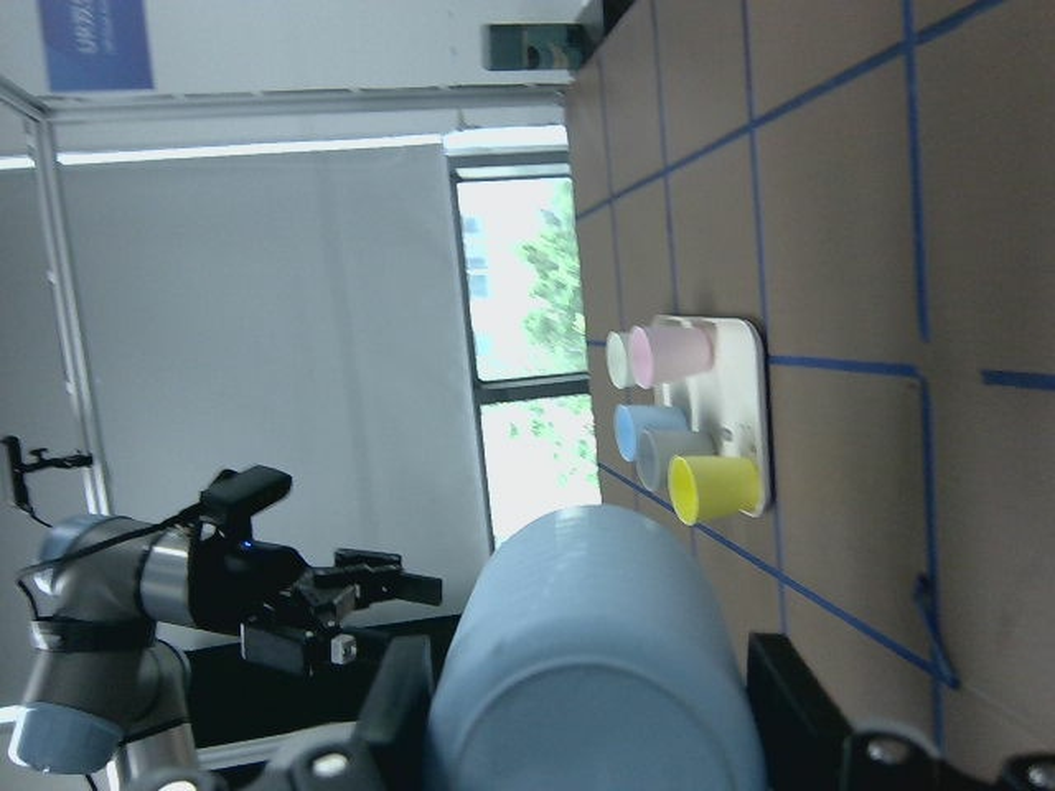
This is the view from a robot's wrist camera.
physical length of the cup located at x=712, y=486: 10.3 centimeters
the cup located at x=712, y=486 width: 6.7 centimeters
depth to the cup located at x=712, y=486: 82.3 centimeters
